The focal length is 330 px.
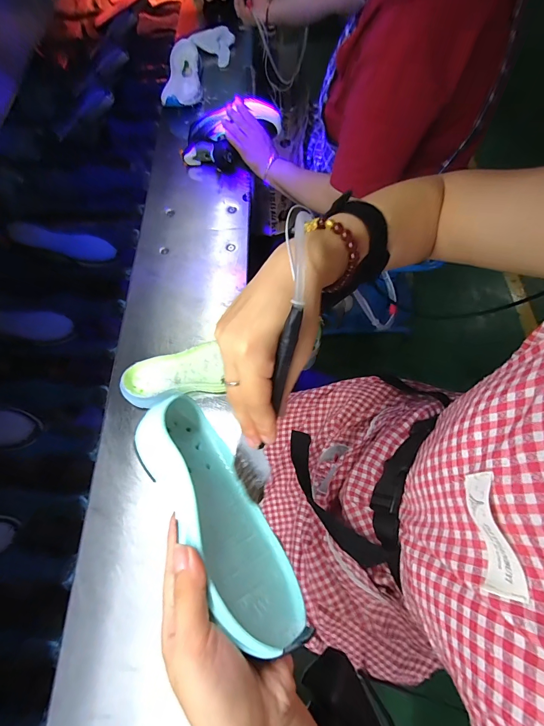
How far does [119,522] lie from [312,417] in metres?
0.334

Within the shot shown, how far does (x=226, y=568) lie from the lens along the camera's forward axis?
22.3 centimetres

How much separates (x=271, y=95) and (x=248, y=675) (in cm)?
138.8

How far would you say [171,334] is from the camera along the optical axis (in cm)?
60.3

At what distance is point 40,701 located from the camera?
47.2 centimetres

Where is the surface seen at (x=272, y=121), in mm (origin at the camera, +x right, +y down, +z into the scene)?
(1, -533, 732)

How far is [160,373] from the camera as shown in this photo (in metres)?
0.556

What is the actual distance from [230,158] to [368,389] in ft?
1.961

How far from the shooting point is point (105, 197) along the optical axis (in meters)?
0.868

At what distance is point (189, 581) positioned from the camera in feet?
0.629

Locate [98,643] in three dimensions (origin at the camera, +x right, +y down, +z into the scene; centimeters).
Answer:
(-23.0, 37.0, 43.7)

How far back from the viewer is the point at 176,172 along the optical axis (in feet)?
2.655

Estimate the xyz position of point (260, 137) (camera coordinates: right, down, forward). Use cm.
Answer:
(-2.6, -49.2, 72.2)

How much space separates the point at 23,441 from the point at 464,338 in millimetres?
1341

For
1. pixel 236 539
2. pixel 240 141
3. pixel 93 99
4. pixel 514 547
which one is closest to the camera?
pixel 514 547

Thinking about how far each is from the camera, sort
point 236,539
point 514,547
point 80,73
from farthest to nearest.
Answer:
point 80,73, point 236,539, point 514,547

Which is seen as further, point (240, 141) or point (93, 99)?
point (93, 99)

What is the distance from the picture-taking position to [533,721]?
0.154 metres

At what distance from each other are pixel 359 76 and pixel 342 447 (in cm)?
58.1

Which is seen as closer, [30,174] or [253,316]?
[253,316]

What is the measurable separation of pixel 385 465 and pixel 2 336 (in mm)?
723

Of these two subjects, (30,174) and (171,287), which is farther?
(30,174)

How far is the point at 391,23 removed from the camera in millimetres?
441
